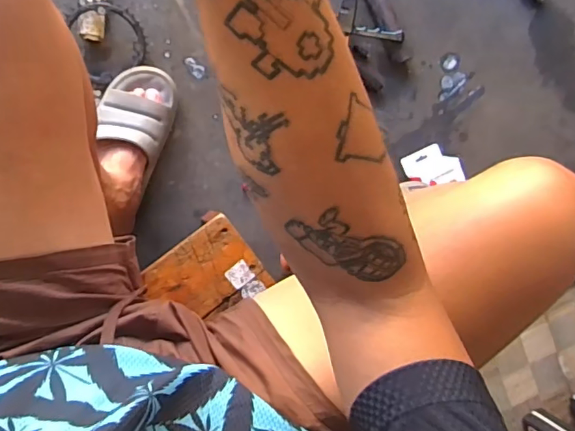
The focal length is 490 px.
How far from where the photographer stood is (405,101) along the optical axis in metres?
0.930

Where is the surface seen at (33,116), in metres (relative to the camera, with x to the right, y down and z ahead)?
(-0.201, -0.079, 0.384)

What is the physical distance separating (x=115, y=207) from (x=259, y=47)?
1.788 ft

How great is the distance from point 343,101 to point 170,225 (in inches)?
26.33

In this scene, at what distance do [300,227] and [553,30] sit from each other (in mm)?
953

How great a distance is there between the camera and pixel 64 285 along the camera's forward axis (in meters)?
0.449

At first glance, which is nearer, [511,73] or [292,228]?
[292,228]

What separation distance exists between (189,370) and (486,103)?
79.9cm

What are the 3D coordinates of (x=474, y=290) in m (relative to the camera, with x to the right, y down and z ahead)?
(0.147, 0.059, 0.392)

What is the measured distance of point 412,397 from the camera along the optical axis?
24.5 cm

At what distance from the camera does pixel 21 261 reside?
1.338 feet

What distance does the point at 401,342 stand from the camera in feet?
0.851

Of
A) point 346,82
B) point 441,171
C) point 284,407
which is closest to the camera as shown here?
point 346,82

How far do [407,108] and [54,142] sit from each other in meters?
0.688

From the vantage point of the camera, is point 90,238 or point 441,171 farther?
point 441,171

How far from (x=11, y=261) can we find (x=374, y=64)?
0.720m

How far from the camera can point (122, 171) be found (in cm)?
73.2

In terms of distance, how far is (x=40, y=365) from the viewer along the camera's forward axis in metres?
0.395

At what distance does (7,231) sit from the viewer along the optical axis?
1.285ft

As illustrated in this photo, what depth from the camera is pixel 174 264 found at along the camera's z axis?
0.647m

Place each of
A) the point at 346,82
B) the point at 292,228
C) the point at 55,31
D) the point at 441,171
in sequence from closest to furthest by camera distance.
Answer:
the point at 346,82, the point at 292,228, the point at 55,31, the point at 441,171

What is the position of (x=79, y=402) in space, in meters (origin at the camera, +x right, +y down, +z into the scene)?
(-0.157, 0.141, 0.369)
